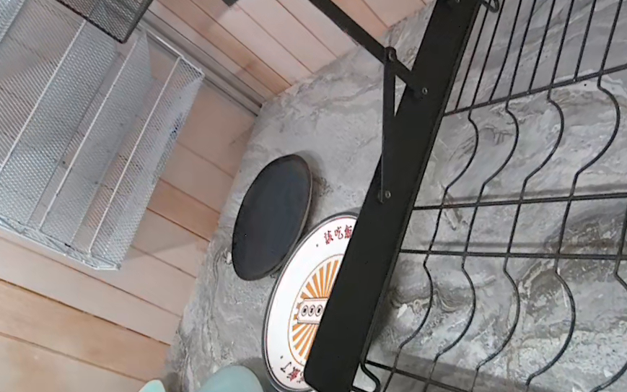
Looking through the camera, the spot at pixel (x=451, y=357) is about 0.345 m away.
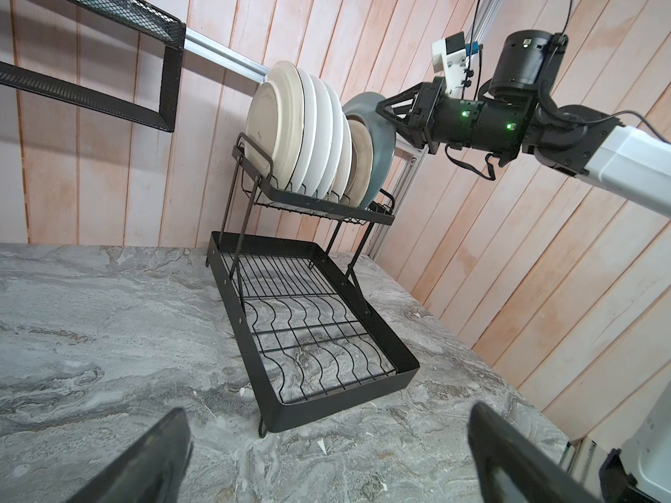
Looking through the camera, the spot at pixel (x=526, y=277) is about 0.749 m away.
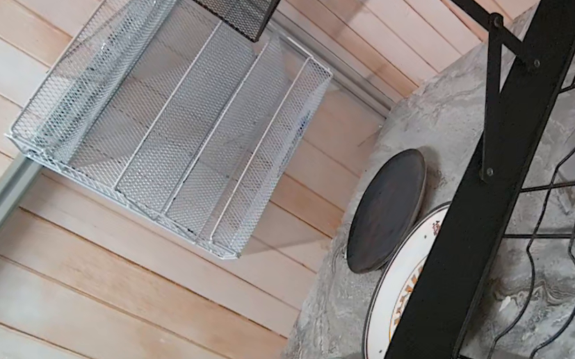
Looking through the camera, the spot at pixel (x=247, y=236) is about 0.715 m away.
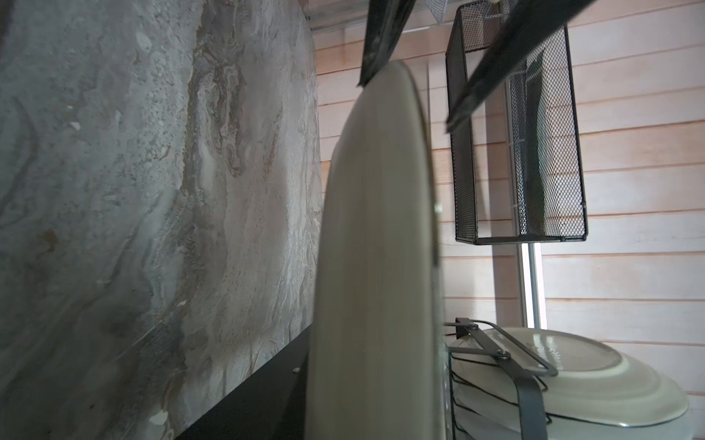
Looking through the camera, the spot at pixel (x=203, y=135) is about 0.198 m away.
